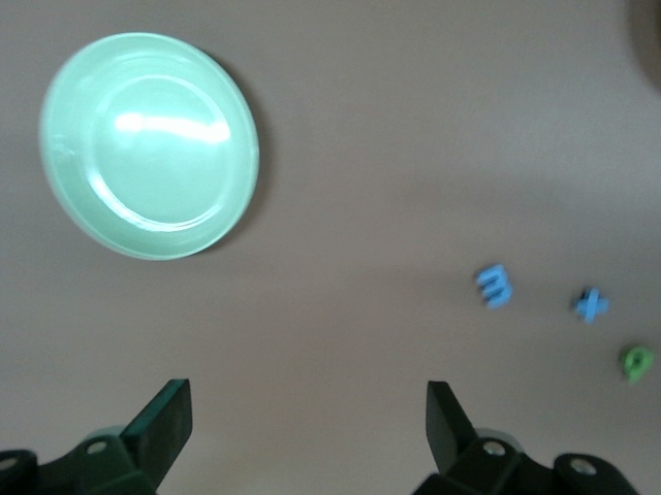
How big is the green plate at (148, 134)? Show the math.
Real span ≈ 19.8 cm
Edges: (149, 34), (149, 258)
Span in the image = 258 − 34 = 224 px
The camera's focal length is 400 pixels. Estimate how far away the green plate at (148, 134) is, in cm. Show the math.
Distance from the camera = focal length × real span / span in the image = 400 × 19.8 / 224 = 35.4 cm
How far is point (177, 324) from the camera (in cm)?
42.3
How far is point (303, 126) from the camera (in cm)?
37.0
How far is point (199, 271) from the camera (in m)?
0.408
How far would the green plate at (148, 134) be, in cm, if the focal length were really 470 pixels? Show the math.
Distance from the camera = focal length × real span / span in the image = 470 × 19.8 / 224 = 41.5 cm
